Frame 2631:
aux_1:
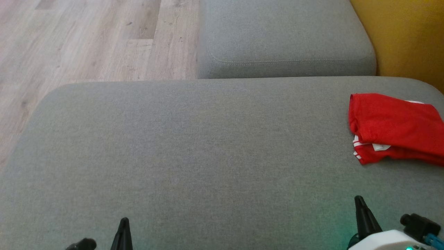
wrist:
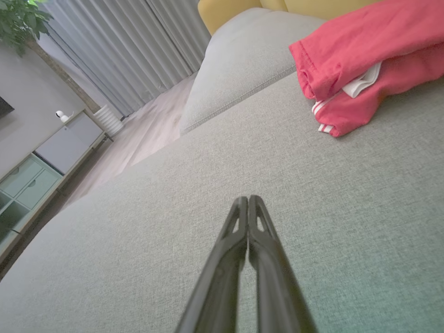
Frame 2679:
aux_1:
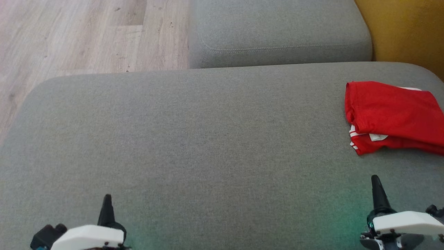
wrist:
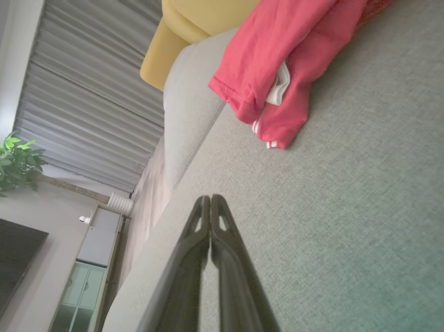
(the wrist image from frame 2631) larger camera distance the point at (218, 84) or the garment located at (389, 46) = The point at (218, 84)
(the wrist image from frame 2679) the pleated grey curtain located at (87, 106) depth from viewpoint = 3.43 metres
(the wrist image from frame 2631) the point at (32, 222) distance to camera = 1.93 metres
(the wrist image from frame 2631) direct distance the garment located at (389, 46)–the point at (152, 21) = 3.85 metres
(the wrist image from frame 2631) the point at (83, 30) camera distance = 3.46 metres
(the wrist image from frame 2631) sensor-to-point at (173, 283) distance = 0.20 metres
